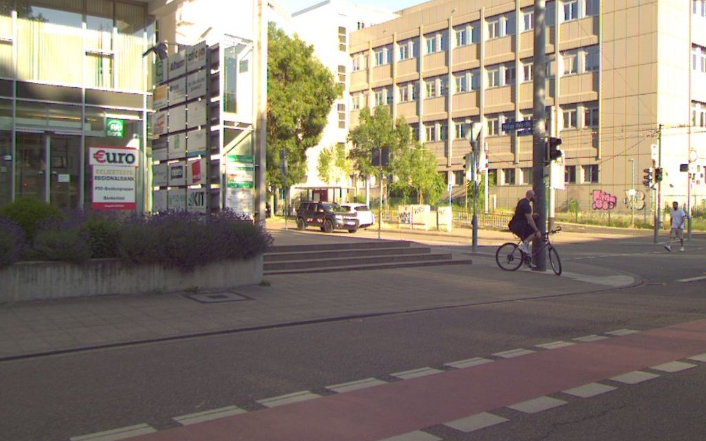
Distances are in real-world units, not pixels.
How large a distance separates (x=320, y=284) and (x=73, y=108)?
37.9 feet

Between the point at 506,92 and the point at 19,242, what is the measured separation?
193 feet

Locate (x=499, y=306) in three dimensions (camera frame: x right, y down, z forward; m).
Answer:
(2.30, 1.30, 10.71)

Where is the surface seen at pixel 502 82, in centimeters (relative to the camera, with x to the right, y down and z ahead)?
(1441, -1283, 6500)

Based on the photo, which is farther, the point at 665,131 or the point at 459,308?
the point at 665,131

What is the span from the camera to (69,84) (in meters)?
19.7

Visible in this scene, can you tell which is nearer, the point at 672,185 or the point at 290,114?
the point at 290,114

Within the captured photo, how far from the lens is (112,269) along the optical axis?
1071cm

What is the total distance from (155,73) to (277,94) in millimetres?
19574

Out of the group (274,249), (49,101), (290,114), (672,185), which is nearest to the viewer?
(274,249)

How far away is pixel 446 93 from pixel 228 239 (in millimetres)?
61539

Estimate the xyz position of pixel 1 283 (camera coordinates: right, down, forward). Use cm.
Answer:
(-497, 85, 977)

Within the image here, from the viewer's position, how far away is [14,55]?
19.1 meters

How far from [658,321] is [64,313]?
7954 millimetres

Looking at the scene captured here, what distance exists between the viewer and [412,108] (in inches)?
2949

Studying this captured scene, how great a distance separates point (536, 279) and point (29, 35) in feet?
50.5

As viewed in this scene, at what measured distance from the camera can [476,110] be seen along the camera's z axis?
67.3 meters

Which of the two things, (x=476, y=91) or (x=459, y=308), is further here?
(x=476, y=91)

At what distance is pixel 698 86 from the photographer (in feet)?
185

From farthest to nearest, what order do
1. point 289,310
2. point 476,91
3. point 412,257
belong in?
point 476,91
point 412,257
point 289,310

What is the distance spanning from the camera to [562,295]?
12.4 metres

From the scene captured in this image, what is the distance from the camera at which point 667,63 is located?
5286 cm

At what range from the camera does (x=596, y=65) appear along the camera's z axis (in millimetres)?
57003
